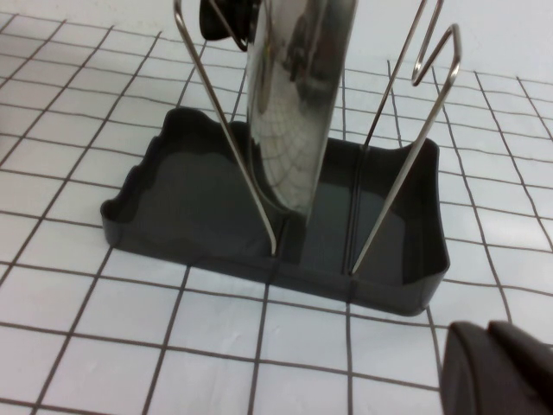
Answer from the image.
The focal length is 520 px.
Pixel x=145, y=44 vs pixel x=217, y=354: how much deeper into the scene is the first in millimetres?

~252 mm

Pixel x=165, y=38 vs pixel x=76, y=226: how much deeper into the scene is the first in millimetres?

~210 mm

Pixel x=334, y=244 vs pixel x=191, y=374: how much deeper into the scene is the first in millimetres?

~85 mm

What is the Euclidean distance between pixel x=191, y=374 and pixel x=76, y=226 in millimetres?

~130 mm

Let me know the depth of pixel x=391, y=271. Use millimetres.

~341 mm

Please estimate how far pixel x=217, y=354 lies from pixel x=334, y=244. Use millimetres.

~117 mm

